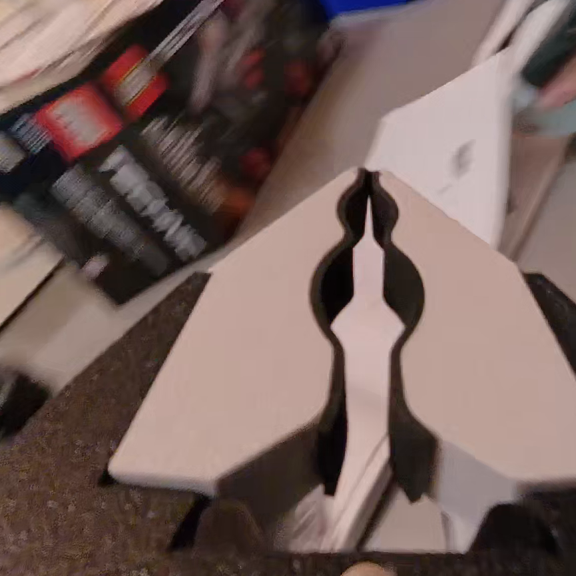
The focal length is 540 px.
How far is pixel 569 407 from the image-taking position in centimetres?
7.0

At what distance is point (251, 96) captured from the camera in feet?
1.26

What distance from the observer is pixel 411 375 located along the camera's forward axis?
0.08 metres

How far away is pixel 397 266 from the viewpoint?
0.10 meters

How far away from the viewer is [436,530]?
20.1cm

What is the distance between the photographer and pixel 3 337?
430 mm

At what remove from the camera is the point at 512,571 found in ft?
0.17
